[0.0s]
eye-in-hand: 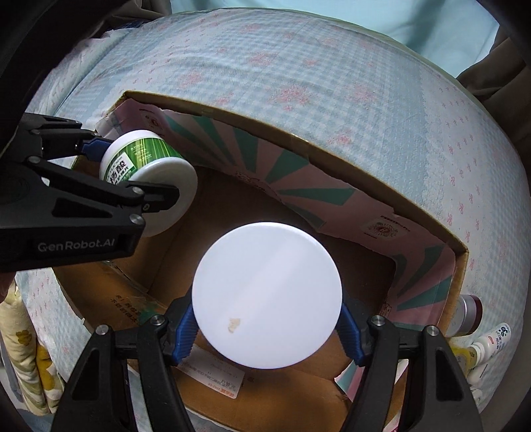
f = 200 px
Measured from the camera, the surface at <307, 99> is 22 centimetres away.
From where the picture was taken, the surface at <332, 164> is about 10 centimetres away.
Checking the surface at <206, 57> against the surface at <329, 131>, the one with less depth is the surface at <329, 131>.
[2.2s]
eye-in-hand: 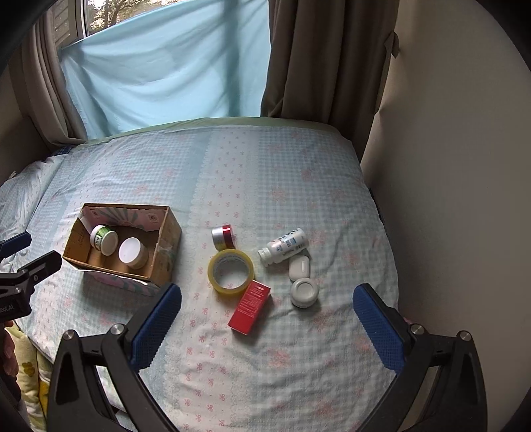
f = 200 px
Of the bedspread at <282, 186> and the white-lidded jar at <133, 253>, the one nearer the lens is the white-lidded jar.
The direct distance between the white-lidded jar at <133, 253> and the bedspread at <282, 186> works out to 43 centimetres.
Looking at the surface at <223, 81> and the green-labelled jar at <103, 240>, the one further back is the surface at <223, 81>.
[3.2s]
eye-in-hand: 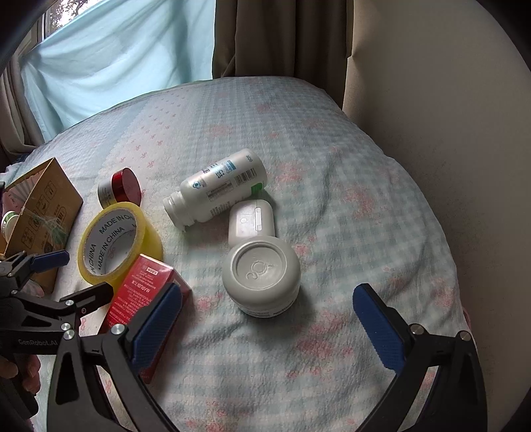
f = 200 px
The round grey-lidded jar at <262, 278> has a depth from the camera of 13 centimetres.
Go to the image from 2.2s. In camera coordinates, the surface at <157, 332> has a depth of 8 centimetres.
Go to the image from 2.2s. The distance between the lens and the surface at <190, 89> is 81 centimetres.
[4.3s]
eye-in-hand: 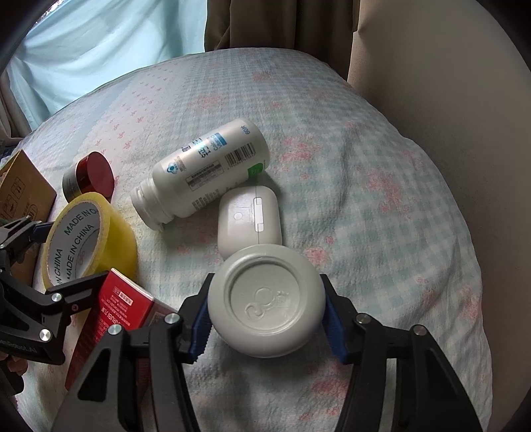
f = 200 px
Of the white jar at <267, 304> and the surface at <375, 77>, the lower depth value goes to the white jar at <267, 304>.
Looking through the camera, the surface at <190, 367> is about 10 centimetres away.
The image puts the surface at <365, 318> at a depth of 7 centimetres.
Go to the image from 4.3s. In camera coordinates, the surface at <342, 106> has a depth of 25 centimetres.
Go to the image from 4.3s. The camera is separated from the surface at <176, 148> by 19 centimetres.
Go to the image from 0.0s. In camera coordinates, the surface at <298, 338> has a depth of 8 centimetres.
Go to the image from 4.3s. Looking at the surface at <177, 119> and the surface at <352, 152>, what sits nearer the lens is the surface at <352, 152>.
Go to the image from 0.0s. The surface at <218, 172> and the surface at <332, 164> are 13 centimetres apart.
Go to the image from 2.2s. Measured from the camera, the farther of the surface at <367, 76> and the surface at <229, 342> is the surface at <367, 76>.
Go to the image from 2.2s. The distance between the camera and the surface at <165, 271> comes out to 39 centimetres.
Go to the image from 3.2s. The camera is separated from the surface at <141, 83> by 63 centimetres.
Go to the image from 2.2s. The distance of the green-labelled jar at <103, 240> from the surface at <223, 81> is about 88 centimetres.
